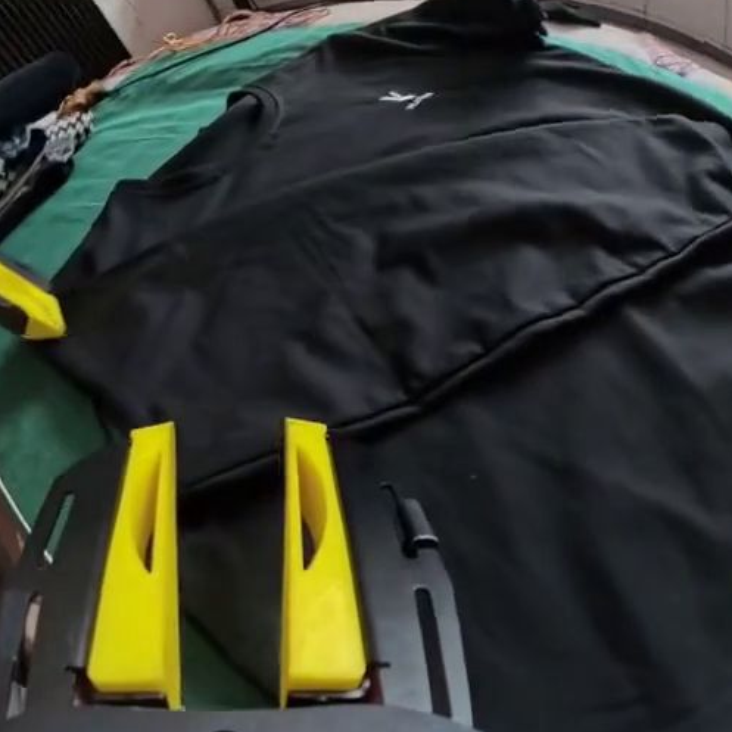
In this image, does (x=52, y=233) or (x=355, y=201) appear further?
(x=52, y=233)

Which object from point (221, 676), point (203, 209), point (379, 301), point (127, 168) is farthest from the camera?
point (127, 168)

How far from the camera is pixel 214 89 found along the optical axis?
0.67m

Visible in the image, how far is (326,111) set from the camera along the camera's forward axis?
48.4cm

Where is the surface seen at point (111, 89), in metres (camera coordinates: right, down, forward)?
(-0.592, -0.782, 0.839)

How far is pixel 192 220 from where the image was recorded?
399 millimetres

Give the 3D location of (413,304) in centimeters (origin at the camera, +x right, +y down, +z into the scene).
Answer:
(3.4, -4.4, 29.8)

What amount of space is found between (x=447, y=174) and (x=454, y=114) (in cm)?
12.6

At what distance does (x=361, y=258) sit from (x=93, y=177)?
0.57 metres

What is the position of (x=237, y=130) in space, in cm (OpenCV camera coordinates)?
(-14.9, -32.5, 50.2)

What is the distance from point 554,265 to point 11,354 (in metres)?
0.55

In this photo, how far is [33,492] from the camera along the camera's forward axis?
0.853 ft

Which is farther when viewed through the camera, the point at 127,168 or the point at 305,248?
the point at 127,168

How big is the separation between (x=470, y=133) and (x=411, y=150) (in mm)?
70

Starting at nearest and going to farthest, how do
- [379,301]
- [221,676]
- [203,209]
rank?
1. [221,676]
2. [379,301]
3. [203,209]

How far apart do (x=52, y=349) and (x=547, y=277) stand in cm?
43.9

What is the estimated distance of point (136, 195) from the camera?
1.450ft

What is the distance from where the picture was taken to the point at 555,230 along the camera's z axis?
319 millimetres

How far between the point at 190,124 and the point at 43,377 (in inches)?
19.41

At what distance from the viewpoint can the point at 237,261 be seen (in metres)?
0.35

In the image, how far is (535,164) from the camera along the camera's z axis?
1.203ft

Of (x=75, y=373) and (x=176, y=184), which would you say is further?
(x=176, y=184)

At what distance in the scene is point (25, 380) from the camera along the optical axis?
0.33m
